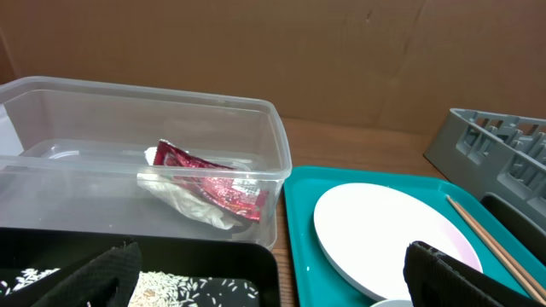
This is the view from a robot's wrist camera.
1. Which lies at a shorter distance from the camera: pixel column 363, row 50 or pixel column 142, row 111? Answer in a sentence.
The nearer to the camera, of pixel column 363, row 50 and pixel column 142, row 111, is pixel column 142, row 111.
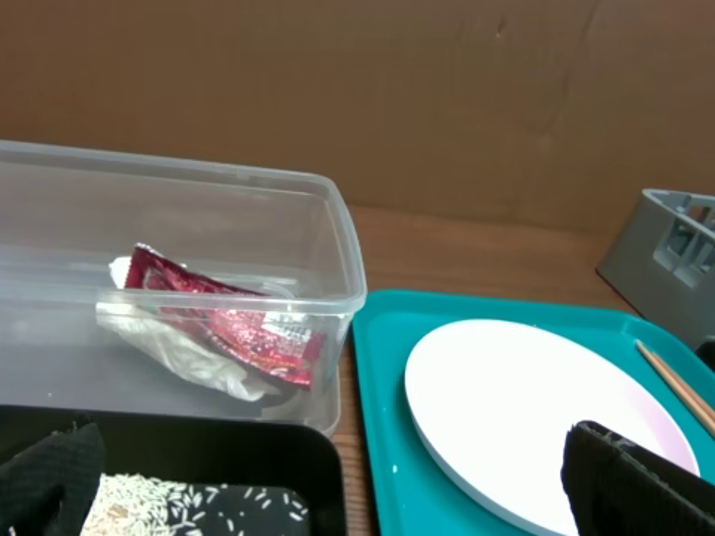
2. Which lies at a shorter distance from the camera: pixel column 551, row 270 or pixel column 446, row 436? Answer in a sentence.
The nearer to the camera, of pixel column 551, row 270 and pixel column 446, row 436, is pixel column 446, row 436.
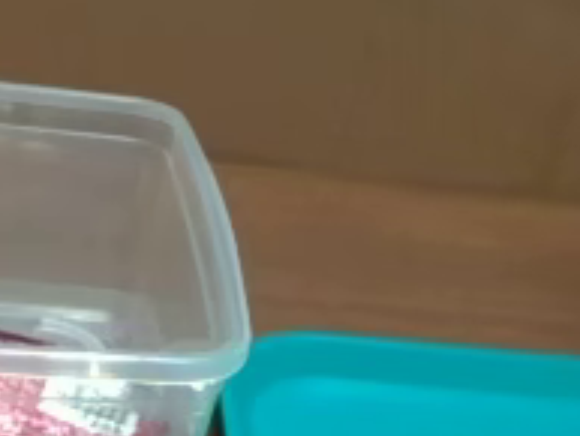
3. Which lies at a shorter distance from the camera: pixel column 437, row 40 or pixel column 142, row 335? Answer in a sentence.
The nearer to the camera, of pixel column 437, row 40 and pixel column 142, row 335, is pixel column 142, row 335.
